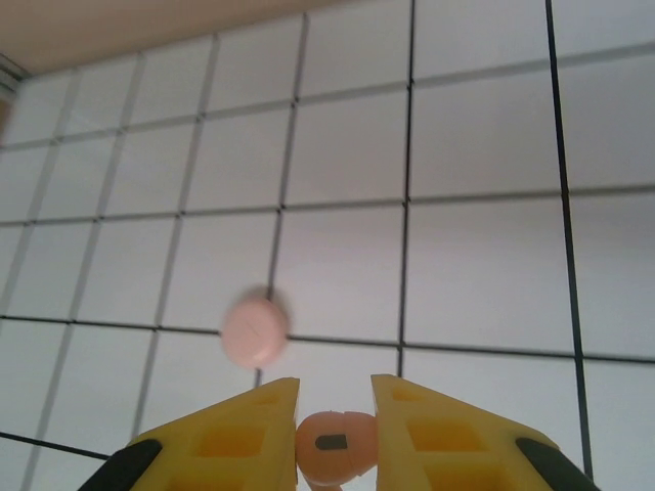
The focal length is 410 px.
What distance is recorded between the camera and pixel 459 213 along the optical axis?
10.71 inches

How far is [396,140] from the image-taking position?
12.02 inches

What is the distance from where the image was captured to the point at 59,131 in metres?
0.459

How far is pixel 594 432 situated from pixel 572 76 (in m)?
0.226

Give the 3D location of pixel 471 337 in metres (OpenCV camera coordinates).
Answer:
(0.088, 0.053, 0.246)

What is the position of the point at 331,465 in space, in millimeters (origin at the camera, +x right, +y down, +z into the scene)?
(1, 46, 85)

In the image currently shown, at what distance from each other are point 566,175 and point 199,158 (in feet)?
0.970

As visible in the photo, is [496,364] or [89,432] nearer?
[496,364]

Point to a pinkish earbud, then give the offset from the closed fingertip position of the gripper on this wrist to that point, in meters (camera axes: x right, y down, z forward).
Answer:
[333,447], offset (-0.001, 0.008, -0.008)

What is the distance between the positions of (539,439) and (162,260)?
0.337 m

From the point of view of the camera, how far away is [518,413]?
226mm

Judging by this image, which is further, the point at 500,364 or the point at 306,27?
the point at 306,27

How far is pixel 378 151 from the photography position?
0.307 meters

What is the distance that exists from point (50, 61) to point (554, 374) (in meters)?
0.659

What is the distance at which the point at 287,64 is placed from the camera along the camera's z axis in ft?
1.208

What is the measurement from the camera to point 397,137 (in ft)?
1.003

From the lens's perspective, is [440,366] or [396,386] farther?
[440,366]

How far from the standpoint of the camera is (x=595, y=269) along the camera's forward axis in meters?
0.234
